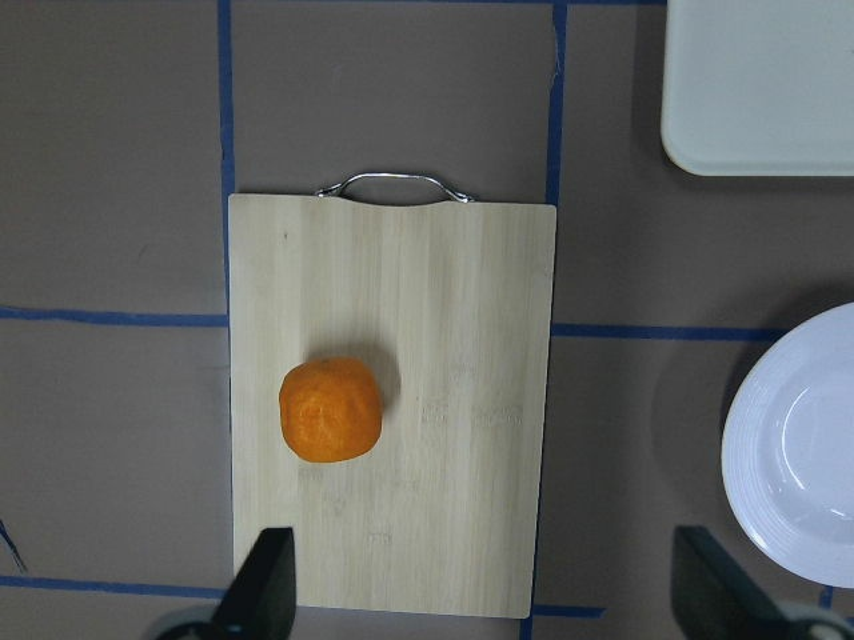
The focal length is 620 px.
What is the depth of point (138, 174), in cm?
47.2
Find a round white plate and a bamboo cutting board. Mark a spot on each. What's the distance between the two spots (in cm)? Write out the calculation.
Round white plate: pixel (787, 456), depth ≈ 46.7 cm
Bamboo cutting board: pixel (434, 292), depth ≈ 46.3 cm
Offset across the image ≈ 29.4 cm
Depth offset = 46.7 − 46.3 = 0.4 cm
Total distance = √(offset across the image² + depth offset²) = √(29.4² + 0.4²) = 29.4 cm
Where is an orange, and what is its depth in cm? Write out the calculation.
Position in the image: (330, 403)
Edge pixels: (324, 359), (337, 460)
Apparent size = √((337 − 324)² + (460 − 359)²) = 102 px
Physical size ≈ 6.9 cm
Depth = focal length × physical size / apparent size = 620 × 6.9 / 102 = 41.9 cm
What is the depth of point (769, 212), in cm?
45.2
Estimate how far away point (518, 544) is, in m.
0.493
